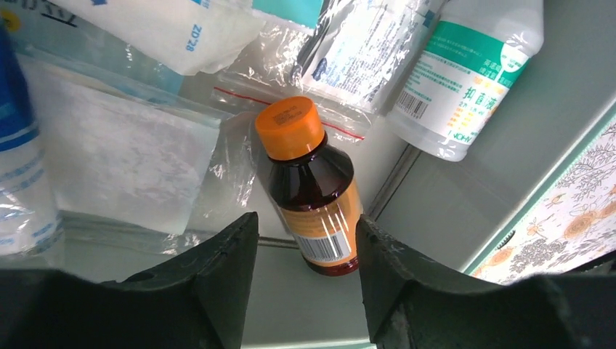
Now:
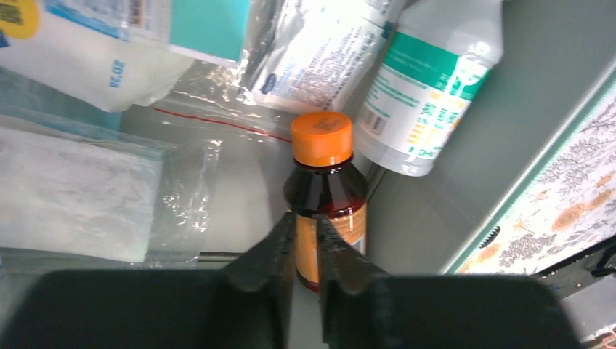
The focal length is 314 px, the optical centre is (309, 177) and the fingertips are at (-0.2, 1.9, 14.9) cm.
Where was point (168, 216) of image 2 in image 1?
[211, 189]
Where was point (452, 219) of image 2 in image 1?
[486, 205]
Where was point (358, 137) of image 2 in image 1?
[396, 120]
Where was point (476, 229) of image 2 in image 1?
[502, 222]
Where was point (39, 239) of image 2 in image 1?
[95, 203]
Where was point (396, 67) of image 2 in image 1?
[440, 53]
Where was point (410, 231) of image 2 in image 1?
[439, 218]
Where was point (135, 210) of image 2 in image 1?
[186, 178]
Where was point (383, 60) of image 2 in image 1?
[426, 48]
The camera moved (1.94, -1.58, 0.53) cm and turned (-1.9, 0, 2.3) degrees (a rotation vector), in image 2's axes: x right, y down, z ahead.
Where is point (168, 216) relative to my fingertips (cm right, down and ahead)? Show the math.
In image 1: (211, 189)
Lens distortion: small
With the camera's turn undone = (211, 189) rotated by (1.9, 0, -2.3) degrees = (211, 183)
Disparity in x = 211 - 168 = 43 px
Pixels from centre = 211 - 309 = -98 px
Depth = (focal length * move right - pixels from centre * move ahead) / disparity = (314 * 1.94 - (-98) * 0.53) / 43 = (609.16 - (-51.94)) / 43 = 661.1 / 43 = 15.4 cm
Right of the camera = (x - centre x) * depth / focal length = (168 - 309) * 15.4 / 314 = -6.9 cm
Down from the camera = (y - centre y) * depth / focal length = (216 - 177) * 15.4 / 314 = 1.9 cm
From the fingertips = (right, down, depth) - fingertips = (-6.9, 1.9, 15.4) - (-0.2, 1.9, 14.9) = (-6.7, 0.0, 0.5) cm
Between the fingers? no
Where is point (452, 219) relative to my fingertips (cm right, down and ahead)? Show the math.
In image 1: (486, 205)
Lens distortion: small
With the camera's turn undone = (486, 205) rotated by (1.9, 0, -2.3) degrees = (486, 187)
Disparity in x = 486 - 452 = 34 px
Pixels from centre = 486 - 309 = 177 px
Depth = (focal length * move right - pixels from centre * move ahead) / disparity = (314 * 1.94 - 177 * 0.53) / 34 = (609.16 - 93.81) / 34 = 515.35 / 34 = 15.2 cm
Right of the camera = (x - centre x) * depth / focal length = (452 - 309) * 15.2 / 314 = 6.9 cm
Down from the camera = (y - centre y) * depth / focal length = (219 - 177) * 15.2 / 314 = 2.0 cm
From the fingertips = (right, down, depth) - fingertips = (6.9, 2.0, 15.2) - (-0.2, 1.9, 14.9) = (7.1, 0.1, 0.3) cm
Between the fingers? no
